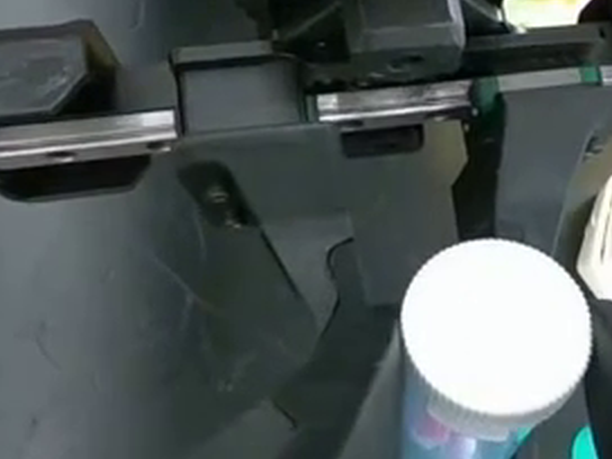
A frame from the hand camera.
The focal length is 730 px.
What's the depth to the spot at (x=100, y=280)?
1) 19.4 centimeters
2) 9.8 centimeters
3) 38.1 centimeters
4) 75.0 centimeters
3) 38.1 centimeters
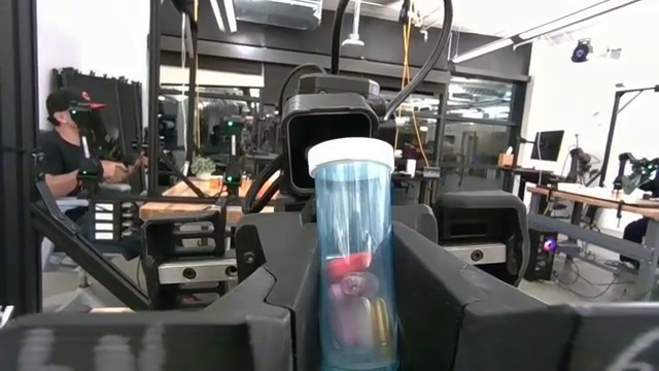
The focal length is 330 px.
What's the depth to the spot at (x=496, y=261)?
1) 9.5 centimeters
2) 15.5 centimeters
2) 15.5 centimeters
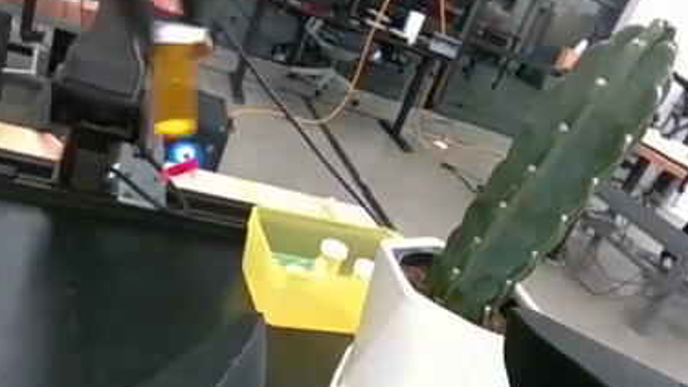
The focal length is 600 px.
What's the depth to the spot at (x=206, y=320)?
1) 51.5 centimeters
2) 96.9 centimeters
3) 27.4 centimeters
1) 51.5 centimeters
